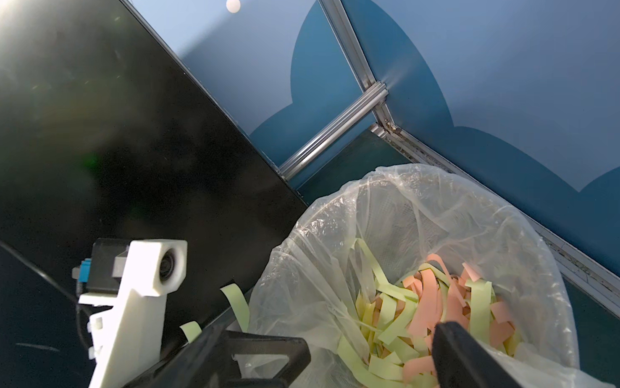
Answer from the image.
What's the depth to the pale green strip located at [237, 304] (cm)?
The pale green strip located at [237, 304] sits 39.2 centimeters from the camera.
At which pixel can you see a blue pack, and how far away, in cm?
I'd need a view that shows the blue pack, and this one doesn't.
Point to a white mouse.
There isn't a white mouse in this view.
